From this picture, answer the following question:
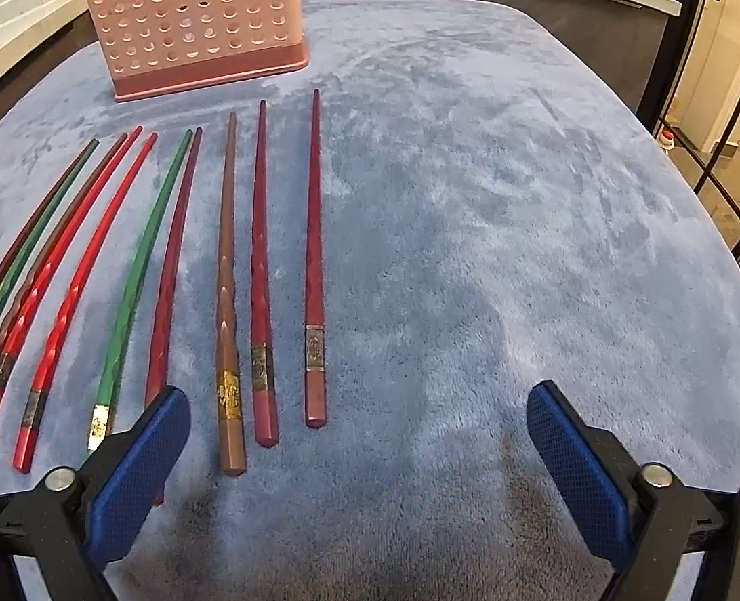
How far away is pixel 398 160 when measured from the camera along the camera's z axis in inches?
9.03

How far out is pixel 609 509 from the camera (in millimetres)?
67

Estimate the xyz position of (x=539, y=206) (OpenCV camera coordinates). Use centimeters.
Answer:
(9.1, -4.9, 20.9)

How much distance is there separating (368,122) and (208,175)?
0.349 ft

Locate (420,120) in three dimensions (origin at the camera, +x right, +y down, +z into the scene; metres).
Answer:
(0.034, -0.118, 0.256)

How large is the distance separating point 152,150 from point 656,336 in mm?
321

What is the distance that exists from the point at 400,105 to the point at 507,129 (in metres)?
0.075

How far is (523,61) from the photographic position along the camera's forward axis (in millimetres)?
328

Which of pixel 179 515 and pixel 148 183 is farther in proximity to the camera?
pixel 148 183

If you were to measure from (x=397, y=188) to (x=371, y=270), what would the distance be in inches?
2.25

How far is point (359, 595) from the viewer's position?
4.34 inches

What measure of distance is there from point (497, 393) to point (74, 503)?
0.138 meters

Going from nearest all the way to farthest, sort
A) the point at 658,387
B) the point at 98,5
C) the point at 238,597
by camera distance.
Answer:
the point at 238,597 < the point at 658,387 < the point at 98,5

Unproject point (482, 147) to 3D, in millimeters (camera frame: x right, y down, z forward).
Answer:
(70, -93, 238)

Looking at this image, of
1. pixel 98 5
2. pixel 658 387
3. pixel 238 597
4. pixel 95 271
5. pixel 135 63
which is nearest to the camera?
pixel 238 597

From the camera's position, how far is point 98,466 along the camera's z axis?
0.236 feet

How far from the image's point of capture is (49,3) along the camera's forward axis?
0.493m

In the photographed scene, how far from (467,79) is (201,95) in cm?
21.6

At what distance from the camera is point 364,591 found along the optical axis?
11.1 centimetres

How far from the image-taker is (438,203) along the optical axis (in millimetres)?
208

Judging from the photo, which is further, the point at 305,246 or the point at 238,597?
the point at 305,246

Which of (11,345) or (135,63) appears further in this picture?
(135,63)

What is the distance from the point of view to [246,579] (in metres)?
0.112
